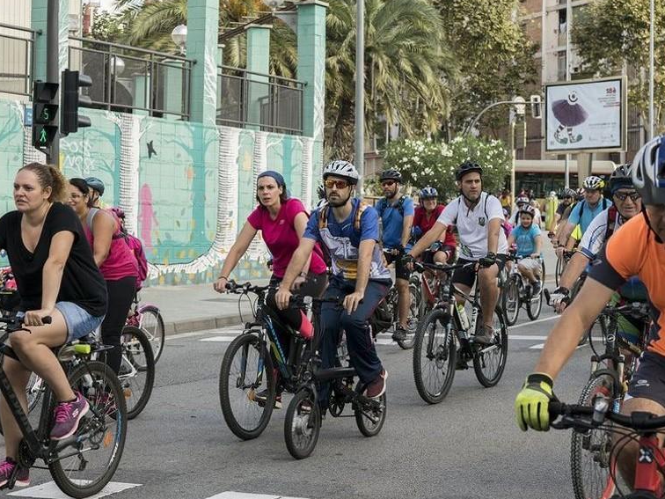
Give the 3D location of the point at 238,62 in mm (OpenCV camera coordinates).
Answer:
(-2378, -4735, 31600)

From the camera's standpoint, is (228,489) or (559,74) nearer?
(228,489)

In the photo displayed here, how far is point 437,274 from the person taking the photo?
15.2 meters

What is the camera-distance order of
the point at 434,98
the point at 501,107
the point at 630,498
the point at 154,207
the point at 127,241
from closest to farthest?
1. the point at 630,498
2. the point at 127,241
3. the point at 154,207
4. the point at 434,98
5. the point at 501,107

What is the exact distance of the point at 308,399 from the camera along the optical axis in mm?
7590

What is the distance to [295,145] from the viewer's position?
88.0ft

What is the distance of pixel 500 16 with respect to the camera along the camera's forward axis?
51200mm

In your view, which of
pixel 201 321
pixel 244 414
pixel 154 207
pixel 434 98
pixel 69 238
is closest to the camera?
pixel 69 238

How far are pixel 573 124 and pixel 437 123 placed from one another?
15.6 ft

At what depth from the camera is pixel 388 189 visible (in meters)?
14.5

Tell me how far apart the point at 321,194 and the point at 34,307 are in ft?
14.7

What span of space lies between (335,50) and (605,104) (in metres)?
11.1

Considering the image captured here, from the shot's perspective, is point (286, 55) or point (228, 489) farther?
point (286, 55)

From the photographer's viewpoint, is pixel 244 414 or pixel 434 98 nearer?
pixel 244 414

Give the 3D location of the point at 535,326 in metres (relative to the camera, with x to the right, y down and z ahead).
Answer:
(2.72, 1.03, 16.67)

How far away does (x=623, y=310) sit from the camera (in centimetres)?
742

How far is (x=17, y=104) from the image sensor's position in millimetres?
19975

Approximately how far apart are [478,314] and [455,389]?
0.69 meters

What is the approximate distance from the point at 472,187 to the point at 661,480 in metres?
7.64

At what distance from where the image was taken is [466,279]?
11065 mm

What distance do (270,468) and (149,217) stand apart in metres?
15.9

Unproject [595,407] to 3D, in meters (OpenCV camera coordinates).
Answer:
(0.74, 0.44, 3.47)

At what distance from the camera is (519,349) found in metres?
13.7
